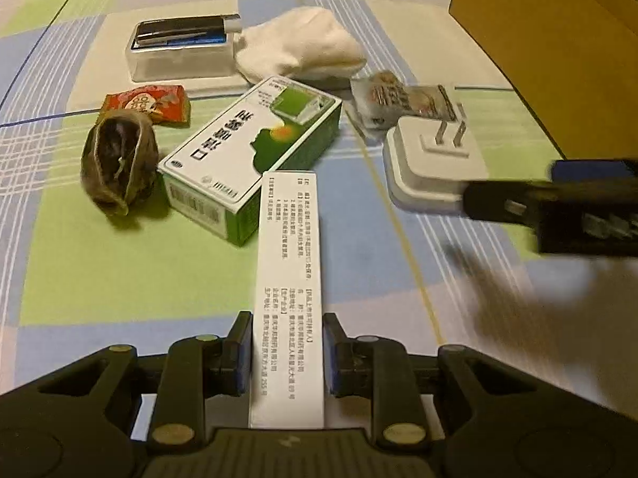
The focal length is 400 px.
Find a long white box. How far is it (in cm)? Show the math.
Pixel: (289, 281)
Endpoints: (254, 299), (322, 300)
Size in the image = sqrt((322 - 254)^2 + (300 - 299)^2) = 68 px
Real size ≈ 2.5 cm
Depth = focal length * real size / size in the image = 400 * 2.5 / 68 = 14.7 cm
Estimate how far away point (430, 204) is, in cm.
22.4
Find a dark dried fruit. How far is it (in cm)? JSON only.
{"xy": [119, 162], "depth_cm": 18.3}
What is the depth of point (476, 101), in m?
0.307
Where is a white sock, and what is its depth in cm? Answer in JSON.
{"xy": [300, 43], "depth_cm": 25.8}
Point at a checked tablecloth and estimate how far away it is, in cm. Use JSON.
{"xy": [87, 260], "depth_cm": 19.5}
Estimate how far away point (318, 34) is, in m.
0.253
